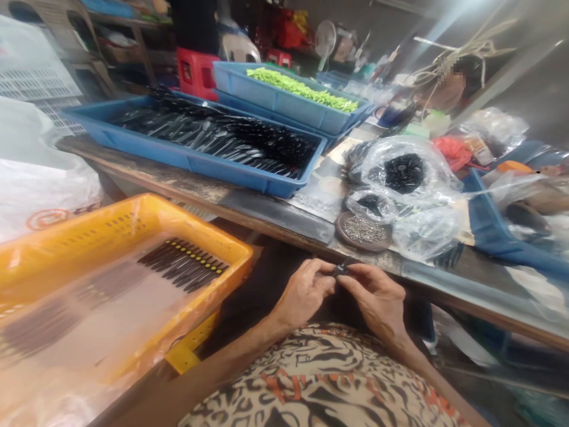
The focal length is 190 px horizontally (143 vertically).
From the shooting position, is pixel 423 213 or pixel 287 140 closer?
pixel 423 213

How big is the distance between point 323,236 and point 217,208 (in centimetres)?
20.6

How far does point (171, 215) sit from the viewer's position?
0.49 meters

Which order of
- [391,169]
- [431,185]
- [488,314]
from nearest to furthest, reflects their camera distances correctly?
[488,314] → [431,185] → [391,169]

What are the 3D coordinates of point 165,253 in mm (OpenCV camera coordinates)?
(-375, 170, 626)

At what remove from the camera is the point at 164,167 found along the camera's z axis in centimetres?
38.9

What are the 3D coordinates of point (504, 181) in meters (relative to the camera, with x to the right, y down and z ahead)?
(0.521, -0.101, 0.404)

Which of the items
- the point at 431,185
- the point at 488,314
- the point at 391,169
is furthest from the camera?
the point at 391,169

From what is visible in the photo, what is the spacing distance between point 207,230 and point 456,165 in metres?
1.03

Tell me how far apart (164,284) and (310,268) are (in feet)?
1.67

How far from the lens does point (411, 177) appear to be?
0.46m

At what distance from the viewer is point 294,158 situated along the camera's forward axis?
0.46 m

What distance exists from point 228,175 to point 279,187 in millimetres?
102

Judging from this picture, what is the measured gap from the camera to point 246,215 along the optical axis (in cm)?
33.8

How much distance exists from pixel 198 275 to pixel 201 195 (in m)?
0.39

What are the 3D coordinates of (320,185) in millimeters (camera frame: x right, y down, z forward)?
(91, -91, 455)

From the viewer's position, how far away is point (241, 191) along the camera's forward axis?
38.7 cm

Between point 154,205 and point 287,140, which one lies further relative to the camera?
point 154,205

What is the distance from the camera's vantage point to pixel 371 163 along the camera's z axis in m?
0.39

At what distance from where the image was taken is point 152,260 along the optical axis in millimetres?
605

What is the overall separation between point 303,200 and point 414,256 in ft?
0.84

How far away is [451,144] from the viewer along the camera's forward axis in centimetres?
76.1
